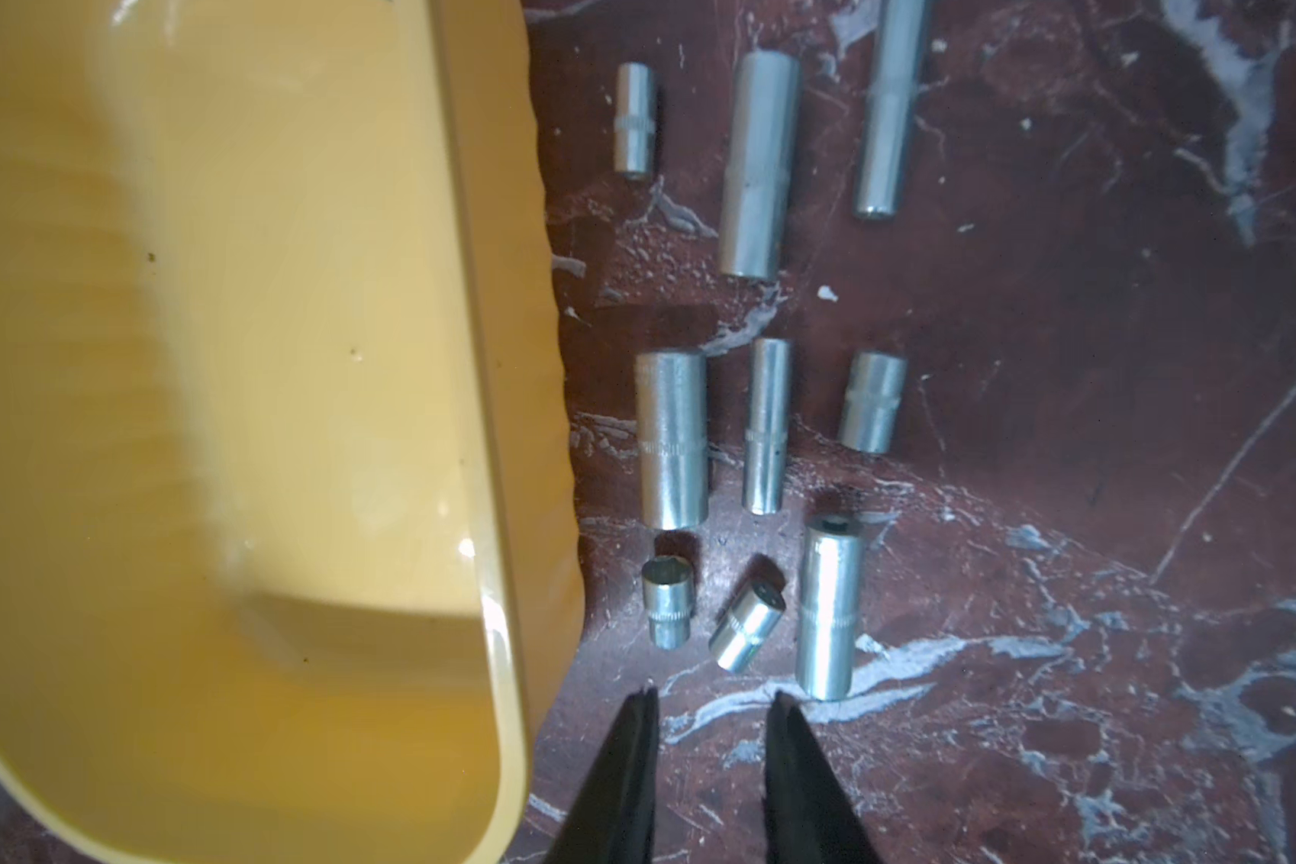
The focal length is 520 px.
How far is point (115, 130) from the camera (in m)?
0.164
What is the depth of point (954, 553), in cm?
15.3
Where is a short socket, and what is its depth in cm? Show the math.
Location: (878, 371)
Edges: (860, 450), (883, 354)
Size in the image = √((883 - 860)² + (450 - 354)²) = 99 px
Actual size ≈ 2.5 cm
Distance from the camera = focal length · actual size / size in the image = 520 · 2.5 / 99 = 13.1 cm
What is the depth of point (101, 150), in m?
0.164
